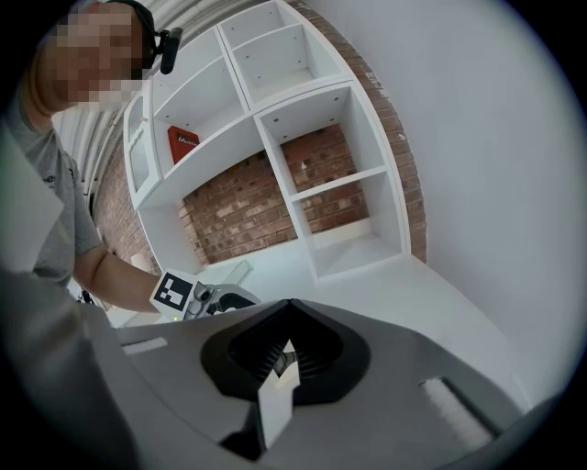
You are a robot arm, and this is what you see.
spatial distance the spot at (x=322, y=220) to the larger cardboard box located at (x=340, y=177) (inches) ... not visible
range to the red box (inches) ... 18
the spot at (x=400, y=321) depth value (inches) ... 7
